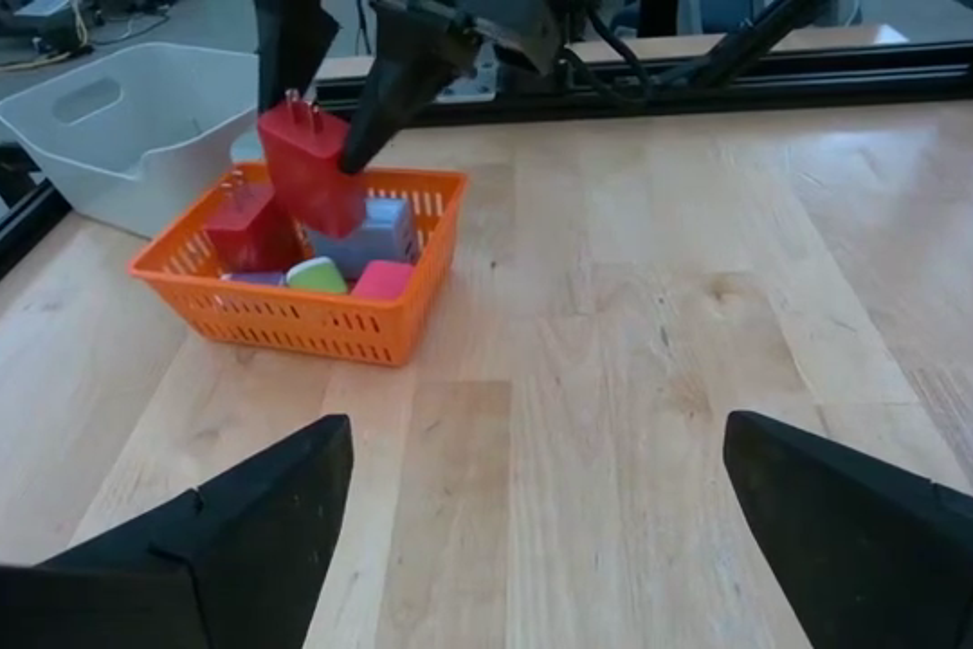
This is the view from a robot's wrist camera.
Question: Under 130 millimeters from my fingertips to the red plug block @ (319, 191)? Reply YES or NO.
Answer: NO.

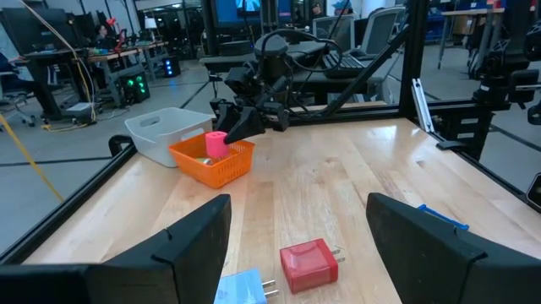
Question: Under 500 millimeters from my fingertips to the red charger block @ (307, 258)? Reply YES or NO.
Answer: YES.

